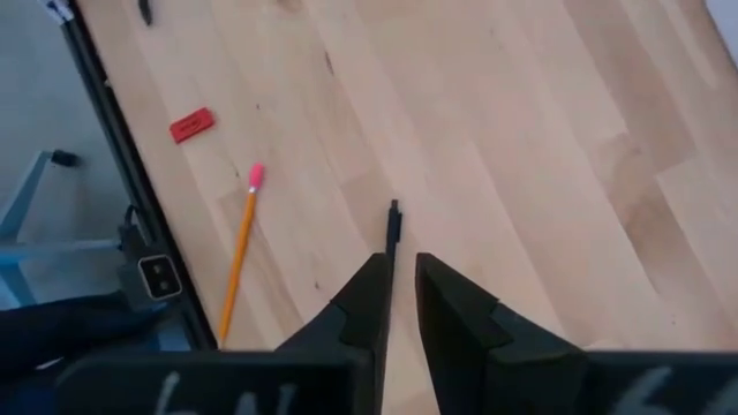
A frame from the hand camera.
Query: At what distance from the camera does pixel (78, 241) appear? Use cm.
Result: 128.5 centimeters.
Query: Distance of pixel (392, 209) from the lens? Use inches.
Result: 15.0 inches.
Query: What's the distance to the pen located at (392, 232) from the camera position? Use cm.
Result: 38.0 centimeters.
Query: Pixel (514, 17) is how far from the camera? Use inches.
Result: 14.9 inches.
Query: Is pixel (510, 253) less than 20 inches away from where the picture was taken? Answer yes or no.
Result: Yes.
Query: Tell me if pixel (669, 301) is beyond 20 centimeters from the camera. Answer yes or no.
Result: Yes.
